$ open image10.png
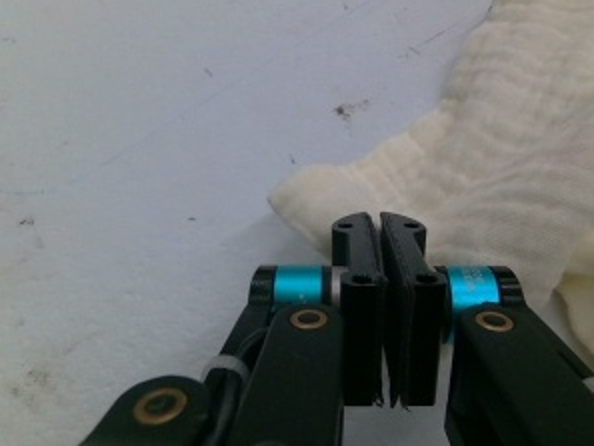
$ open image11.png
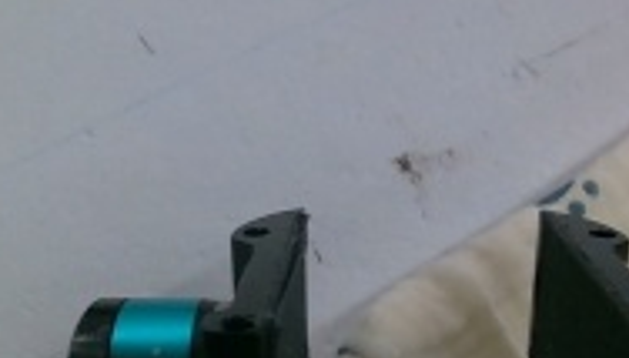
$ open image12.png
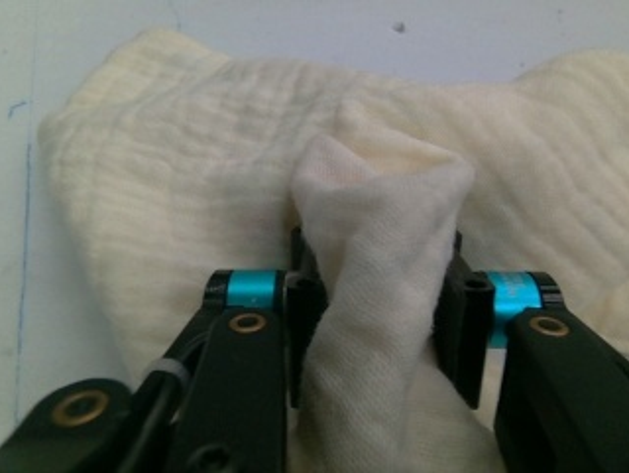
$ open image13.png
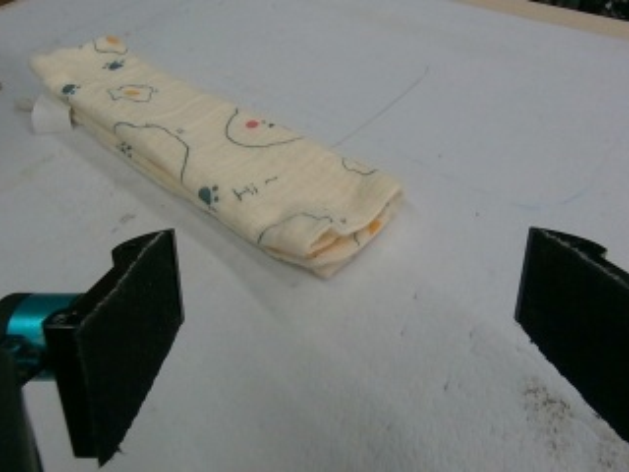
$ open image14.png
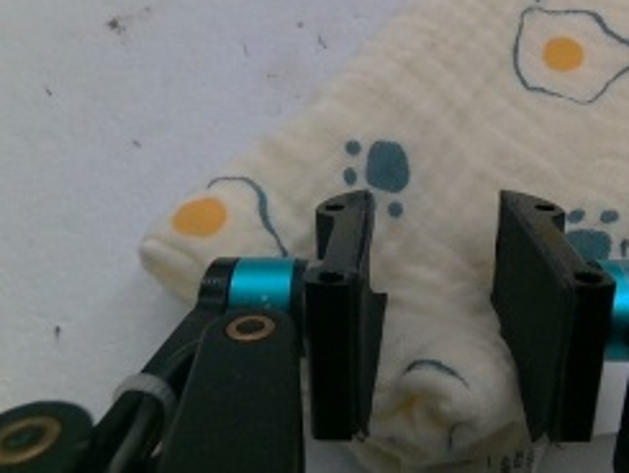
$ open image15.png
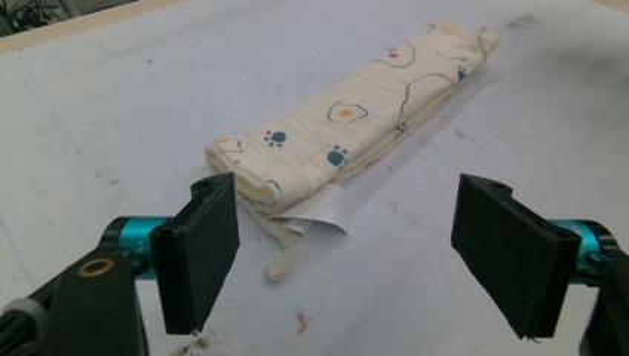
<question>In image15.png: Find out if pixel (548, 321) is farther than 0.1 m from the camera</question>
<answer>no</answer>
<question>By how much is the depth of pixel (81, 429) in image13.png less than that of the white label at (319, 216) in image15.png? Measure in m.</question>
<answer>0.12 m</answer>
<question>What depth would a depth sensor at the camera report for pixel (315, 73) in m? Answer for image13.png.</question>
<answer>0.33 m</answer>
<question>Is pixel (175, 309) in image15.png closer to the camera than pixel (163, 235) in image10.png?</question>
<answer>yes</answer>
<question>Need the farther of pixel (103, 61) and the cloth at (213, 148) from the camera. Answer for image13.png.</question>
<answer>pixel (103, 61)</answer>
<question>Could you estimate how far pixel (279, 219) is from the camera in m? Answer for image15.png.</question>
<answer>0.19 m</answer>
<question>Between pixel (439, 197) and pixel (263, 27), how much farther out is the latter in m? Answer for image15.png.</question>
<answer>0.13 m</answer>
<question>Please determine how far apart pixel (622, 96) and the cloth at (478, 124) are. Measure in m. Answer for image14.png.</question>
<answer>0.04 m</answer>
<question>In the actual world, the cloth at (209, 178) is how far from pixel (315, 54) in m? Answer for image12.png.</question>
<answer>0.08 m</answer>
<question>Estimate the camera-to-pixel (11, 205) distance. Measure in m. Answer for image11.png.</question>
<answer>0.13 m</answer>
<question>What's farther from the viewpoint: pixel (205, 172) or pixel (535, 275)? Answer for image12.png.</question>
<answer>pixel (205, 172)</answer>
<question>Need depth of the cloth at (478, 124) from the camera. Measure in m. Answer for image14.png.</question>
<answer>0.12 m</answer>
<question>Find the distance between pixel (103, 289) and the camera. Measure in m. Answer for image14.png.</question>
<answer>0.13 m</answer>
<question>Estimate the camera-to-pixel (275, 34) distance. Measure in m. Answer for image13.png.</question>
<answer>0.37 m</answer>
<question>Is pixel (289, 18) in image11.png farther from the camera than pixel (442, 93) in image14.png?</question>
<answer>yes</answer>
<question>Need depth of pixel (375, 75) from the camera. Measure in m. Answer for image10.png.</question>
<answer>0.17 m</answer>
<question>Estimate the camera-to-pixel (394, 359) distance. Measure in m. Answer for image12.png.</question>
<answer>0.07 m</answer>
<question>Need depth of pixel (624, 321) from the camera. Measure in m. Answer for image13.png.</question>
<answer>0.07 m</answer>
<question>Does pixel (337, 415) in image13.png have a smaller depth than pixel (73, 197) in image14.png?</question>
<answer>no</answer>
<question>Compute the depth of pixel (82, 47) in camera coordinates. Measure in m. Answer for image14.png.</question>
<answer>0.16 m</answer>
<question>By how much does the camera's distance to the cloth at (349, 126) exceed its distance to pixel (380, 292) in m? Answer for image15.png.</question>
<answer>0.04 m</answer>
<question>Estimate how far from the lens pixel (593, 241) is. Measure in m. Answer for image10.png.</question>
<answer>0.10 m</answer>
